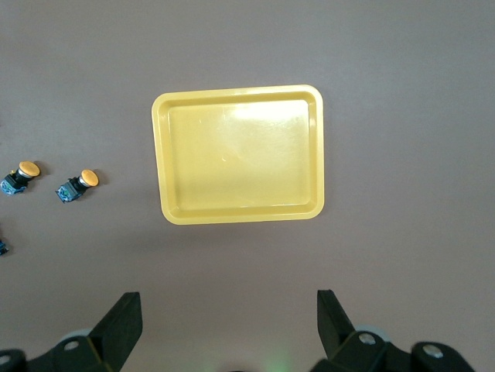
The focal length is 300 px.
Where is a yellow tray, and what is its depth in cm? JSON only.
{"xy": [239, 156], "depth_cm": 61.7}
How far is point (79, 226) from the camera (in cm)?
65.5
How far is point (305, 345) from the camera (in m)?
0.685
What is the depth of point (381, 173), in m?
0.613
